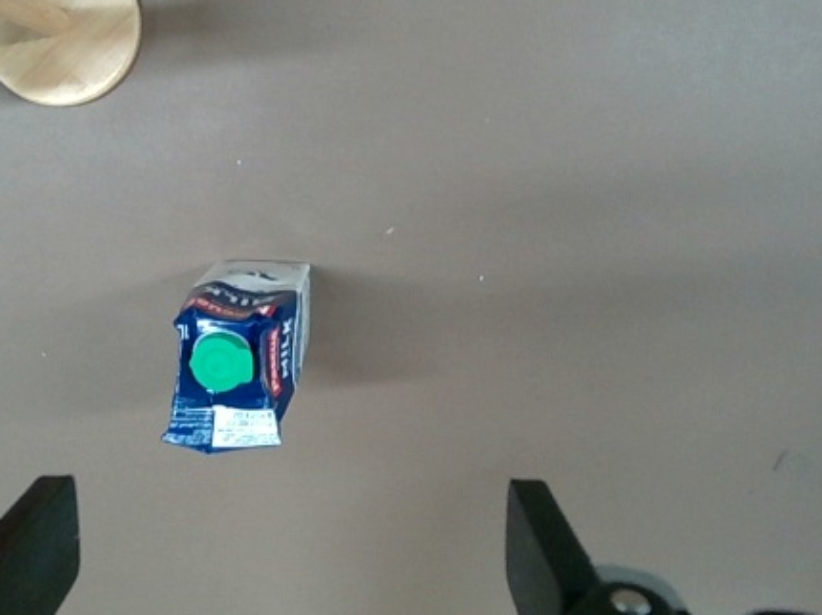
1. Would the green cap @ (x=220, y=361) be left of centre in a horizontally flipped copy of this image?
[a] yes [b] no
b
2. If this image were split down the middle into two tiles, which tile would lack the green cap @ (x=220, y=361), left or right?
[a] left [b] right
b
